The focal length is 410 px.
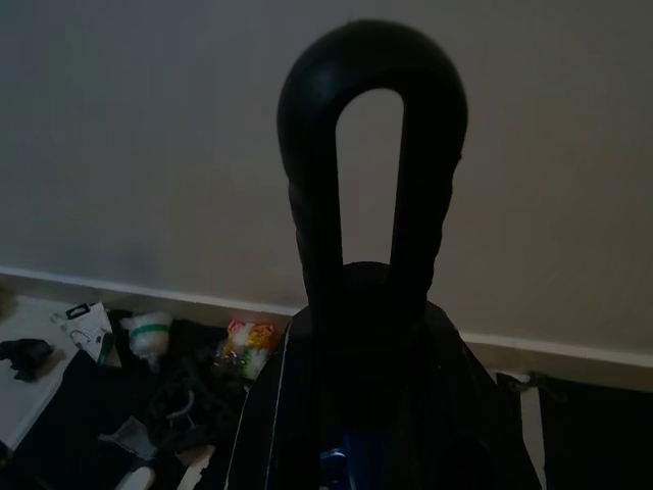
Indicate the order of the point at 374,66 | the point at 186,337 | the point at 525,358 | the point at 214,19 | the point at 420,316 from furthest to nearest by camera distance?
1. the point at 186,337
2. the point at 525,358
3. the point at 214,19
4. the point at 420,316
5. the point at 374,66

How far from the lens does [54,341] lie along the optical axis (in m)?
0.914

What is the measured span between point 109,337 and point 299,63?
91.6 centimetres

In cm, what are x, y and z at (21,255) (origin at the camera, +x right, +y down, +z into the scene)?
(-65.3, 3.6, 88.8)

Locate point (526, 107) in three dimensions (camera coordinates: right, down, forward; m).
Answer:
(0.198, -0.129, 0.401)

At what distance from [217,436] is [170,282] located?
306 mm

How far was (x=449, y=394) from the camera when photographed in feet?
0.219

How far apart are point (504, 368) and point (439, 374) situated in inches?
31.13

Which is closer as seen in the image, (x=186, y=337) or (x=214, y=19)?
(x=214, y=19)

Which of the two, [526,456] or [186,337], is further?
[186,337]

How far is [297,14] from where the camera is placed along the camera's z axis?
0.379 metres

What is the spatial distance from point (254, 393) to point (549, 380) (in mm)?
830

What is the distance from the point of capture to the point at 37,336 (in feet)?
3.041

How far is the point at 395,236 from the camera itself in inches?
2.77

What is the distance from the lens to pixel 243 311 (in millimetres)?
827

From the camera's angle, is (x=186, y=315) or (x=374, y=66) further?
(x=186, y=315)

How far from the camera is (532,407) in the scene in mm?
718

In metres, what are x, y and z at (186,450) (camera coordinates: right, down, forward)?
(-0.242, 0.370, 0.720)

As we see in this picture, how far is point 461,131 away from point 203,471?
0.797 meters

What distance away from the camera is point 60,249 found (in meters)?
0.829

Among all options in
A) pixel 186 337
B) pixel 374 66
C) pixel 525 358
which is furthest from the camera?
pixel 186 337

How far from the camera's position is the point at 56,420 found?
31.35 inches

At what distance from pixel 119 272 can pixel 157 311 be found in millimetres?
119
